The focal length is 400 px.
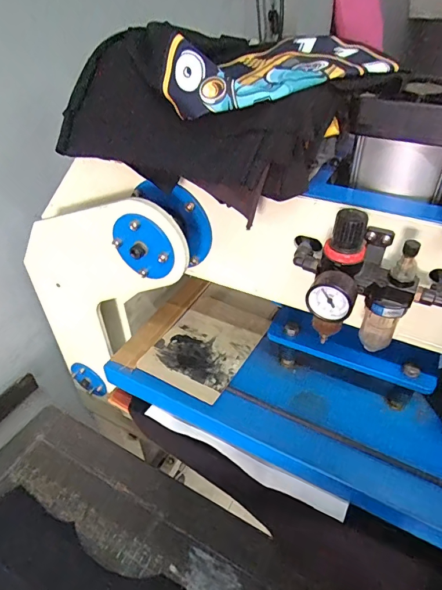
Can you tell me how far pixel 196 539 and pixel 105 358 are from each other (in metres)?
0.320

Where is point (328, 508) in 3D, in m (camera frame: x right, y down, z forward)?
(0.127, 0.254, 0.469)

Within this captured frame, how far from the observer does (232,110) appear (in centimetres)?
34.4

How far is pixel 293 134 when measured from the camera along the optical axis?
350mm

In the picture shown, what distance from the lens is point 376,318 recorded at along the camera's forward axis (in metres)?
0.369

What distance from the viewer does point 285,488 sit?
19.44 inches

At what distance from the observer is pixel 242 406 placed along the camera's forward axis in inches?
20.36

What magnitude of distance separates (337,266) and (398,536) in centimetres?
34.2

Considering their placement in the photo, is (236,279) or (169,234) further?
(236,279)

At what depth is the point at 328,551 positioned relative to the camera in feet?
1.632

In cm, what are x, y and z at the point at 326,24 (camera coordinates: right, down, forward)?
(43.9, -112.8, 164.8)

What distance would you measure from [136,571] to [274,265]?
1.436 feet

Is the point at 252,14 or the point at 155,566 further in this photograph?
the point at 252,14

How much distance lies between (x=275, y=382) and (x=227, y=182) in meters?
0.294

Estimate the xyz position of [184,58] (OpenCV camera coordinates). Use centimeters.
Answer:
(-3.2, -20.6, 34.5)

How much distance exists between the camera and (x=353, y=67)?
1.201 feet

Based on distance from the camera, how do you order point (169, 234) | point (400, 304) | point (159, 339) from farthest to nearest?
1. point (159, 339)
2. point (169, 234)
3. point (400, 304)

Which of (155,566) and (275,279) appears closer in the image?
(275,279)

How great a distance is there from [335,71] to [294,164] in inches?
3.65

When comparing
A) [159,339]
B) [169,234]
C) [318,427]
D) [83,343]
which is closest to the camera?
[169,234]

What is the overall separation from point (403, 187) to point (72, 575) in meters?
0.615

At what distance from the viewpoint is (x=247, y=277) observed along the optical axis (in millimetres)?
486

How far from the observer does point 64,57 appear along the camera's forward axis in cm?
144.4
